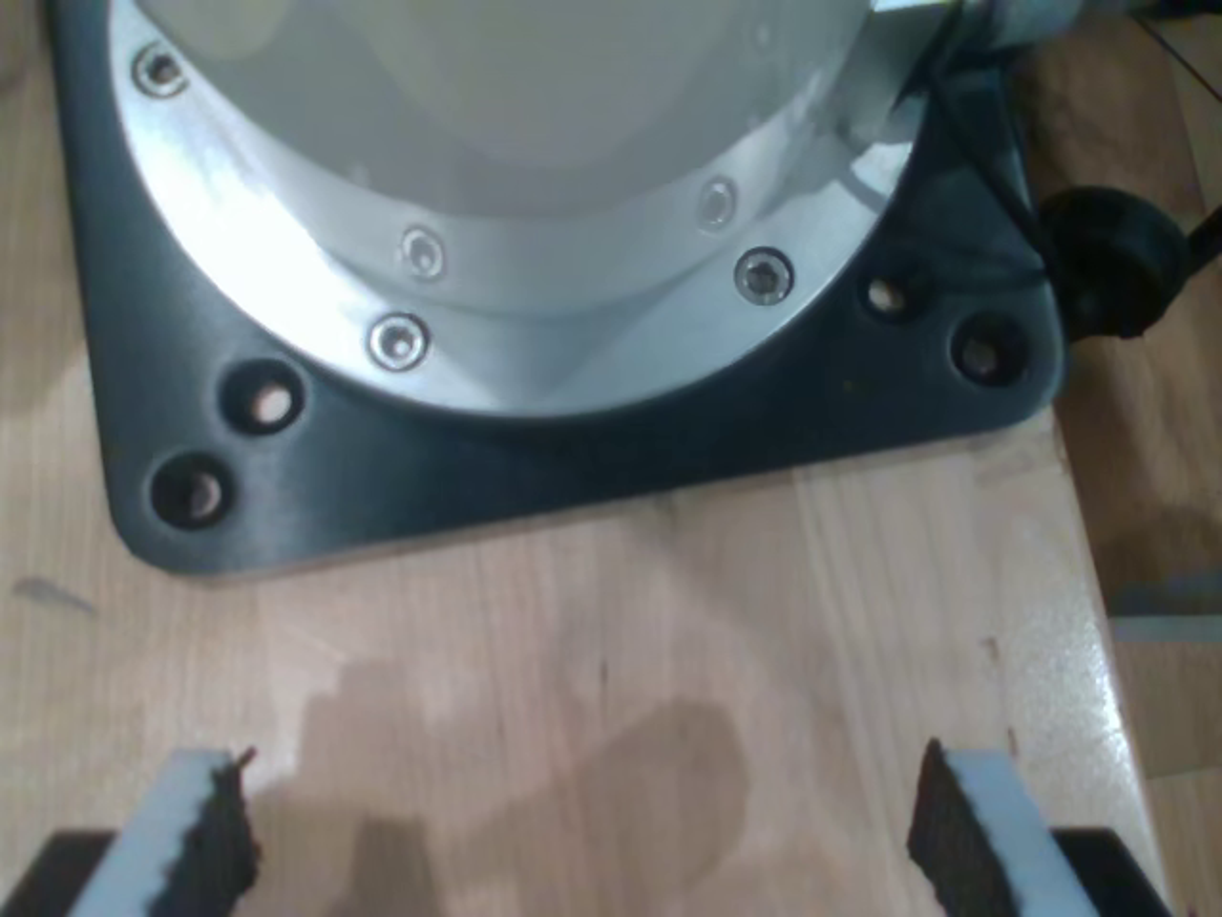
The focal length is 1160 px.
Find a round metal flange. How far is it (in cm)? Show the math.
Location: (600, 339)
Endpoints: (148, 187), (837, 275)
Apparent size = √((837 - 148)² + (275 - 187)²) = 695 px
Actual size ≈ 9.8 cm
Depth = focal length · actual size / apparent size = 1160 · 9.8 / 695 = 16.4 cm
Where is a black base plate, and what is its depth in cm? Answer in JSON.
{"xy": [367, 469], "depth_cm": 17.6}
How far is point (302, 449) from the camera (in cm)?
17.6
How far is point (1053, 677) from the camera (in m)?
0.179
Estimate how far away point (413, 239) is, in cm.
11.3
